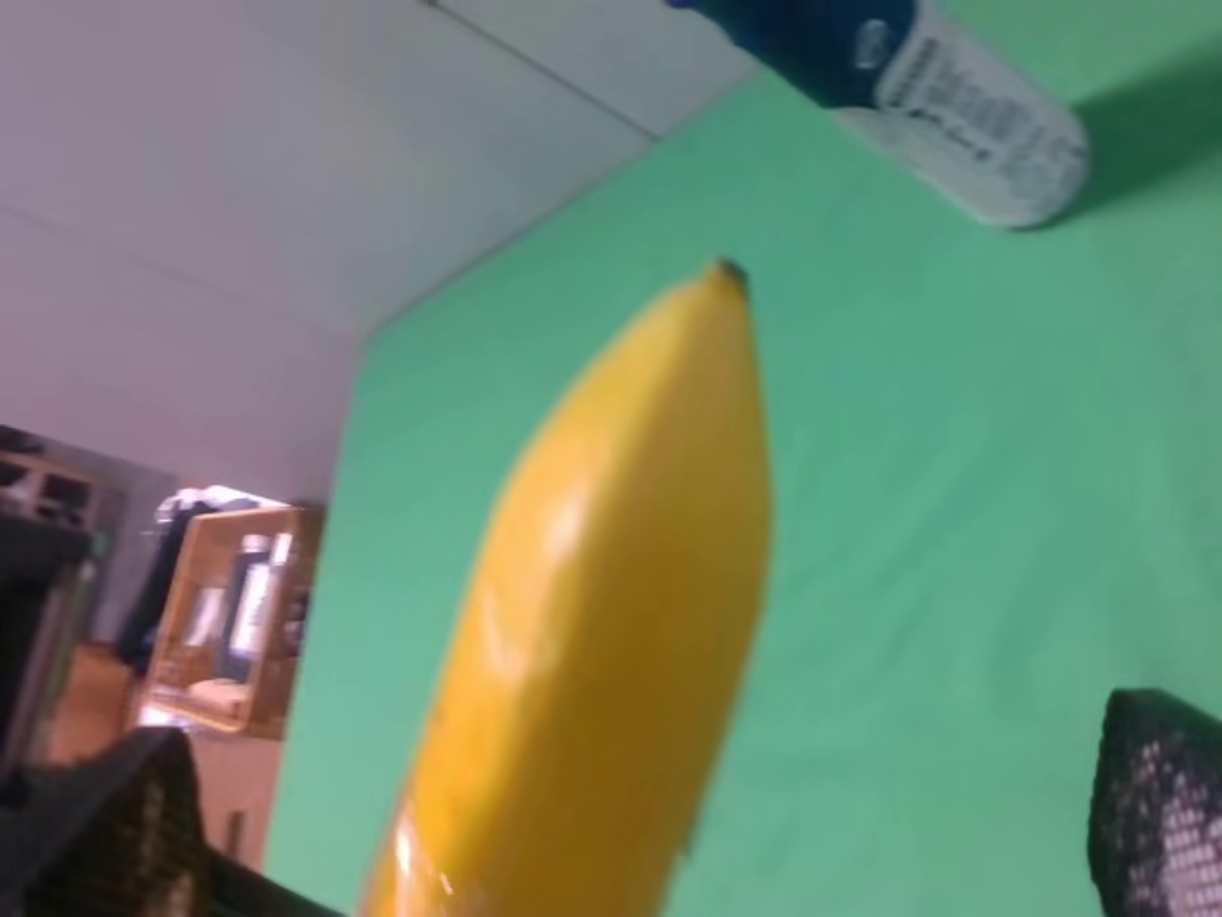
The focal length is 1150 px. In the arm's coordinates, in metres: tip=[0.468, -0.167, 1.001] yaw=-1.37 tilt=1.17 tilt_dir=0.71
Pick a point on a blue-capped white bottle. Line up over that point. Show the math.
Blue-capped white bottle: pixel (917, 77)
Going straight down, the gripper lands at: (652, 761)
Offset right in the picture ≈ -0.042 m, ignoring height (the point only appears right of the landing spot because of the viewpoint)
Offset up in the picture ≈ 0.270 m
Picture right, in the arm's axes = (cos(yaw), sin(yaw)) = (cos(-1.37), sin(-1.37)) = (0.199, -0.980)
Picture up, in the arm's axes = (-sin(yaw), cos(yaw)) = (0.980, 0.199)
Move = offset right × picture right + offset up × picture up = -0.042 × (0.199, -0.980) + 0.270 × (0.980, 0.199) = (0.256, 0.095) m
Target = tip + move = (0.468, -0.167) + (0.256, 0.095) = (0.724, -0.072) m
Distance to move = √(0.256² + 0.095²) = 0.273 m
Already lined up (within 0.02 m)? 0.273 ≥ 0.02, so no
